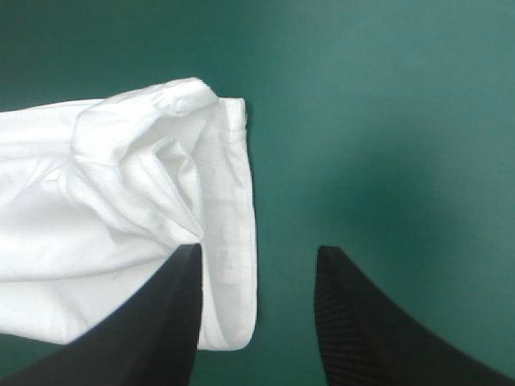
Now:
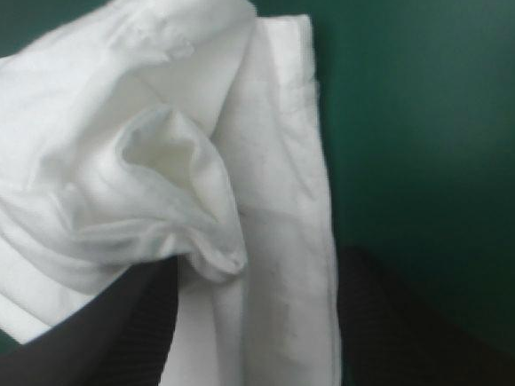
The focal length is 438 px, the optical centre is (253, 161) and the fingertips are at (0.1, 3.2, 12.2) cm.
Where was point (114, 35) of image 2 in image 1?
[155, 100]
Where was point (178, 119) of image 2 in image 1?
[177, 144]
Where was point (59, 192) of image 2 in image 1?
[119, 167]
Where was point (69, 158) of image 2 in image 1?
[123, 153]
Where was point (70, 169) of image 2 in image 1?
[122, 159]
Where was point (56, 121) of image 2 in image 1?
[122, 133]
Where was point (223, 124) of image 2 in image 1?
[195, 151]
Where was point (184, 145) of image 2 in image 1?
[178, 158]
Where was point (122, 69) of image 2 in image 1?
[157, 116]
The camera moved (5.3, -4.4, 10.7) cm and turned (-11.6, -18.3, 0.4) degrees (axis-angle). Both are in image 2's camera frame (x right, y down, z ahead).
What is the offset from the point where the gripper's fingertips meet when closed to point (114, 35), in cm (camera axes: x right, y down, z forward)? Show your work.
Same point in image 1: (155, 100)
Lens distortion: small
Without the rotation = (155, 100) rotated by (11.6, 18.3, -0.4) degrees = (295, 7)
Disparity in x = 295 - 114 = 181 px
Pixels from centre = 295 - 253 = 42 px
Depth = (focal length * move right - pixels from centre * move ahead) / disparity = (438 * 5.3 - 42 * 10.7) / 181 = (2321.4 - 449.4) / 181 = 1872 / 181 = 10.3 cm
Right of the camera = (x - centre x) * depth / focal length = (114 - 253) * 10.3 / 438 = -3.3 cm
Down from the camera = (y - centre y) * depth / focal length = (35 - 161) * 10.3 / 438 = -3.0 cm
Offset = (right, down, depth) - fingertips = (-3.3, -3.0, 10.3) - (0.1, 3.2, 12.2) = (-3.4, -6.2, -1.9) cm
Between the fingers? no
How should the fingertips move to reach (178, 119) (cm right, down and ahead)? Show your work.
Same point in image 1: (177, 144)
Lens distortion: small
Without the rotation = (177, 144) rotated by (11.6, 18.3, -0.4) degrees = (318, 53)
Disparity in x = 318 - 178 = 140 px
Pixels from centre = 318 - 253 = 65 px
Depth = (focal length * move right - pixels from centre * move ahead) / disparity = (438 * 5.3 - 65 * 10.7) / 140 = (2321.4 - 695.5) / 140 = 1625.9 / 140 = 11.6 cm
Right of the camera = (x - centre x) * depth / focal length = (178 - 253) * 11.6 / 438 = -2.0 cm
Down from the camera = (y - centre y) * depth / focal length = (119 - 161) * 11.6 / 438 = -1.1 cm
Offset = (right, down, depth) - fingertips = (-2.0, -1.1, 11.6) - (0.1, 3.2, 12.2) = (-2.1, -4.3, -0.6) cm
Between the fingers? no
